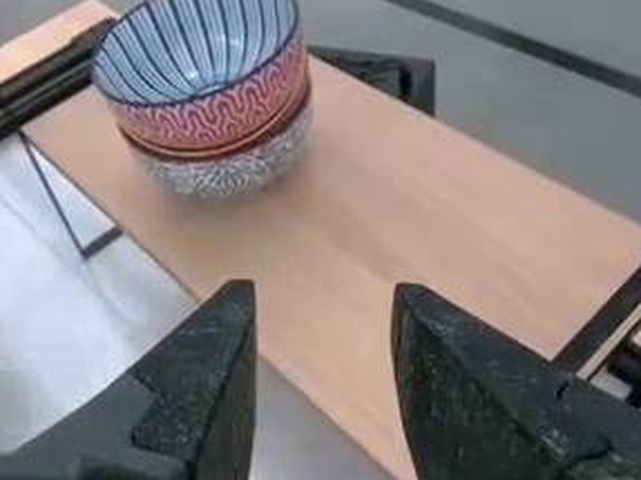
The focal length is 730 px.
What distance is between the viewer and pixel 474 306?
371 mm

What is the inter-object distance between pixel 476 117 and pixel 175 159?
1664 millimetres

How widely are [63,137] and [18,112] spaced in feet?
0.999

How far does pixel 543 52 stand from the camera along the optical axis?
2.135 m

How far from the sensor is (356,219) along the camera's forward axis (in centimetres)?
41.6

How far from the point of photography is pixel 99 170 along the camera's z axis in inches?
18.41

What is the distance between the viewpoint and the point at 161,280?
23.46 inches

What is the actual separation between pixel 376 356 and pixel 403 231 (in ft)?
0.262

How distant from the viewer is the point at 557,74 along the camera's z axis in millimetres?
2060

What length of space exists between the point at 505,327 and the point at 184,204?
19.9 centimetres

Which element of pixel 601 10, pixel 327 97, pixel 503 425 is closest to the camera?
pixel 503 425

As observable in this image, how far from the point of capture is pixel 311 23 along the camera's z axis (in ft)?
7.752

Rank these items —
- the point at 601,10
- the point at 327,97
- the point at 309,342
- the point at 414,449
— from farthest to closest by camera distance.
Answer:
1. the point at 601,10
2. the point at 327,97
3. the point at 309,342
4. the point at 414,449

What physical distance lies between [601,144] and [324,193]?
160.6cm

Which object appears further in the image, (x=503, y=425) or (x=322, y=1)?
(x=322, y=1)

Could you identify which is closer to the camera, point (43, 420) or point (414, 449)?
point (414, 449)

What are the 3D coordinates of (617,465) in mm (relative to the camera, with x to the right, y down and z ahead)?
(23, 17, 59)

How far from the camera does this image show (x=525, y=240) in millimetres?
397

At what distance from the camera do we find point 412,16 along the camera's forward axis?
7.632 feet

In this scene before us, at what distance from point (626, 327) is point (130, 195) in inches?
11.30

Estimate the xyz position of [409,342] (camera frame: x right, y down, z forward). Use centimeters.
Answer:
(1.1, 1.3, 9.5)

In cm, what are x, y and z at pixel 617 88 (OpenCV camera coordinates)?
(79.7, -41.4, 199.7)
